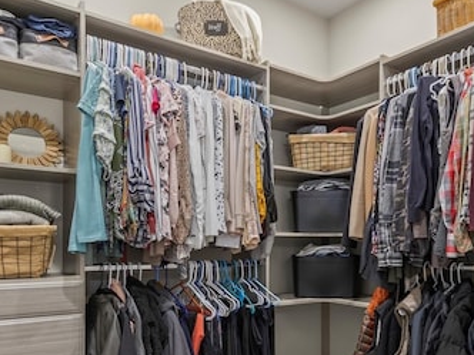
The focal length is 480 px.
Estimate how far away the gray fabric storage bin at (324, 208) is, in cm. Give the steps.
Endpoints: (293, 210), (347, 210)
True span: about 30.6 cm
Span in pixels = 347 - 293 = 54 px
Depth = focal length * true span / span in pixels = 480 * 30.6 / 54 = 272.0 cm
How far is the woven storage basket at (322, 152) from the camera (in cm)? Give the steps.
Endpoints: (289, 151), (354, 151)
True span: about 36.3 cm
Span in pixels = 354 - 289 = 65 px
Depth = focal length * true span / span in pixels = 480 * 36.3 / 65 = 268.1 cm
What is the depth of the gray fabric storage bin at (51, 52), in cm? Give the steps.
Endpoints: (19, 43), (77, 57)
True span: about 23.0 cm
Span in pixels = sqrt((77 - 19)^2 + (57 - 43)^2) = 60 px
Depth = focal length * true span / span in pixels = 480 * 23.0 / 60 = 184.0 cm
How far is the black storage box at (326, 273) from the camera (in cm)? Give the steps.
Endpoints: (293, 278), (360, 278)
True span: about 37.7 cm
Span in pixels = 360 - 293 = 67 px
Depth = focal length * true span / span in pixels = 480 * 37.7 / 67 = 270.1 cm
